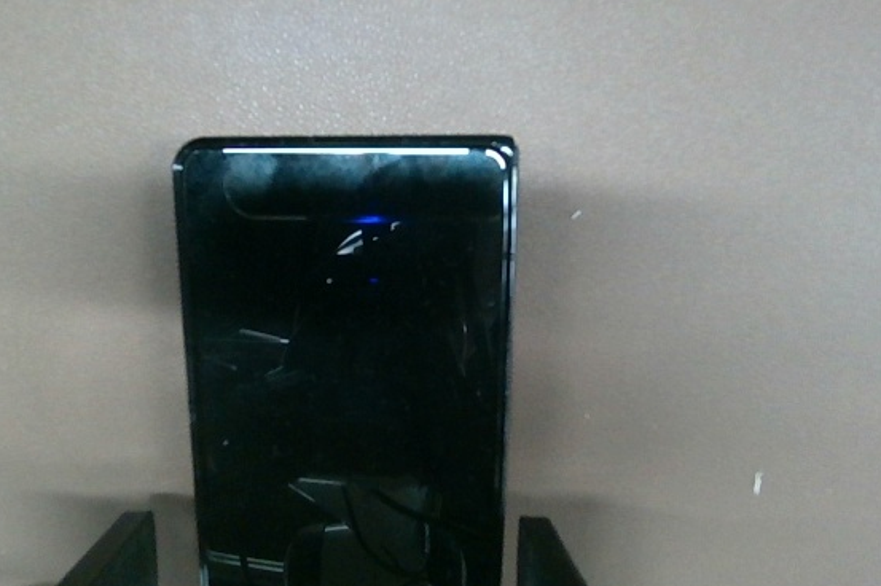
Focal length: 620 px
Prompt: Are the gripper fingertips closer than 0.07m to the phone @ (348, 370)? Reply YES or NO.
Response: YES

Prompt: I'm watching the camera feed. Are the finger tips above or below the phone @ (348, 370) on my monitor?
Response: below

